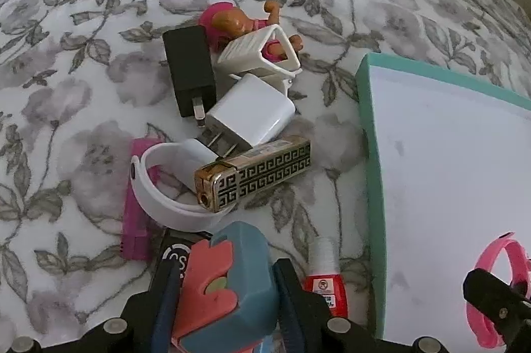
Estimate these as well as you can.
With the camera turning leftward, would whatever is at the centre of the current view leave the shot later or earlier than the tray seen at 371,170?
later
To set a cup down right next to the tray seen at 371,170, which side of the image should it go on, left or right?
right
